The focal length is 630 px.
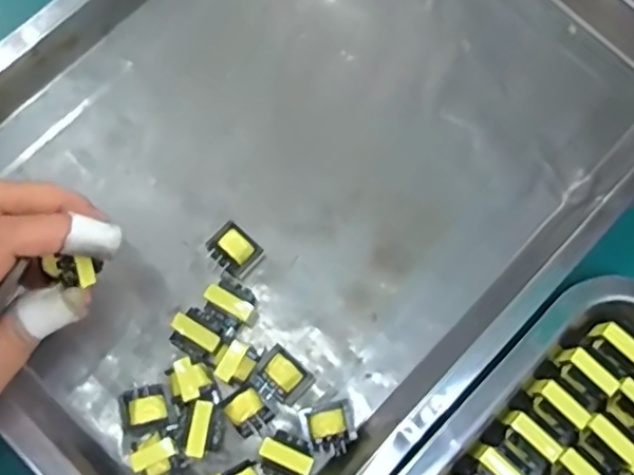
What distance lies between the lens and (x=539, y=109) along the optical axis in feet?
1.14

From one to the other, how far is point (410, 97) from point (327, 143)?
0.05 meters

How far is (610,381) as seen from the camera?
0.29 meters

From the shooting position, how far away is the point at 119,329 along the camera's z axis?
0.31 m

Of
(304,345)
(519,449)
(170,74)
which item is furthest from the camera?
(170,74)

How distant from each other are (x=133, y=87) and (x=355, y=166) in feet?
0.42

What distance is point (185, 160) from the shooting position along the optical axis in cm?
33.5

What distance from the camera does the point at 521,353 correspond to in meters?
0.30

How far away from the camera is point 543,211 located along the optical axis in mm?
328

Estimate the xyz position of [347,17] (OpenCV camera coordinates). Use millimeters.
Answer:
(17, -125, 357)

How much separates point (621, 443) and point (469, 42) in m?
0.22

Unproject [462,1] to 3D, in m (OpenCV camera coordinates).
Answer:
(0.084, -0.137, 0.365)

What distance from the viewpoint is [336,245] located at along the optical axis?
32.8cm

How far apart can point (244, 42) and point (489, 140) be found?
14.6cm

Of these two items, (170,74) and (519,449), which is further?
(170,74)

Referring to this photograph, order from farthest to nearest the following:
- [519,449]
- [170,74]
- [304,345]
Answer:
[170,74] → [304,345] → [519,449]

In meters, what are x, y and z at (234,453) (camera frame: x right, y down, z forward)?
(-0.039, 0.101, 0.294)

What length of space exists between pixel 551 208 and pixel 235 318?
6.75 inches

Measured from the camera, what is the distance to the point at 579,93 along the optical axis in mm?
347

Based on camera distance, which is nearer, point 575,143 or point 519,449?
point 519,449

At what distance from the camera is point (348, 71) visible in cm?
35.1

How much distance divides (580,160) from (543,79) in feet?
0.17

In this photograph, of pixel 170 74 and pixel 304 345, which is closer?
pixel 304 345
